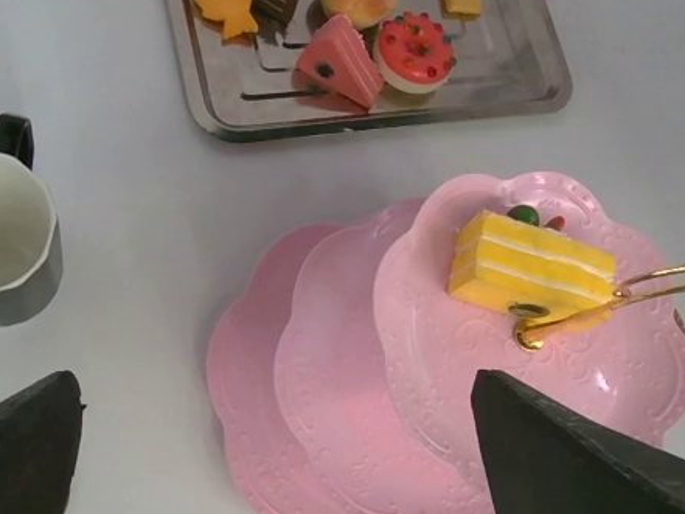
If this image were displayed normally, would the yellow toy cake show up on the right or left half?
Right
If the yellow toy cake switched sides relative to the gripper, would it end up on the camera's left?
Yes
